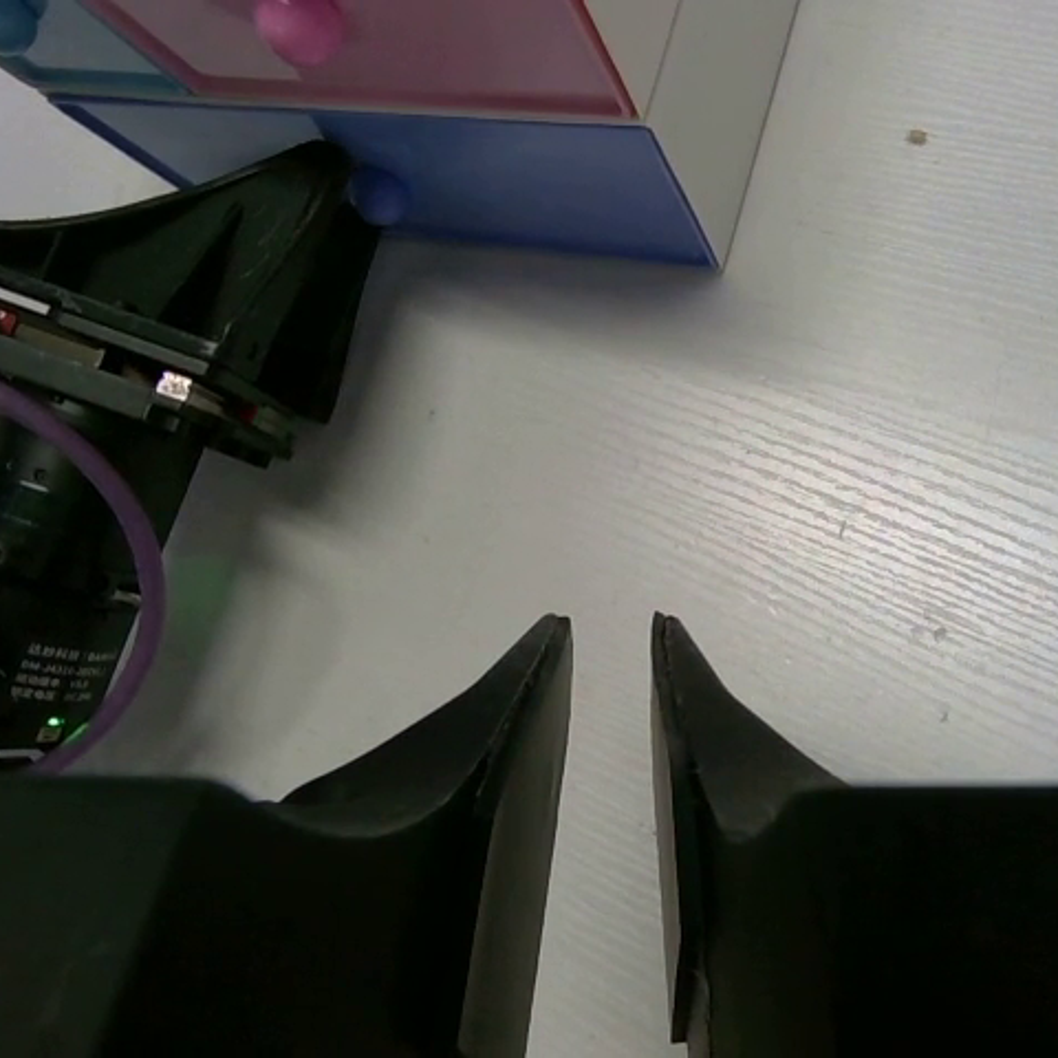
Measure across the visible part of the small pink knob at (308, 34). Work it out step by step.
Physical size ≈ 1.9 cm
Edge pixels: (261, 34), (344, 34)
Size in pixels = 344 - 261 = 83 px
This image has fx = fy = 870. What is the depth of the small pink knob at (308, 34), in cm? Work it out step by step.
Depth = focal length · physical size / size in pixels = 870 · 1.9 / 83 = 19.9 cm
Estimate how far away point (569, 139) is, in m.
0.23
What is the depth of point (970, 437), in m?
0.25
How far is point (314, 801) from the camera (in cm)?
7.3
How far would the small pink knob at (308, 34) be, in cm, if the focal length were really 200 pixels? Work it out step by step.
Depth = focal length · physical size / size in pixels = 200 · 1.9 / 83 = 4.6 cm
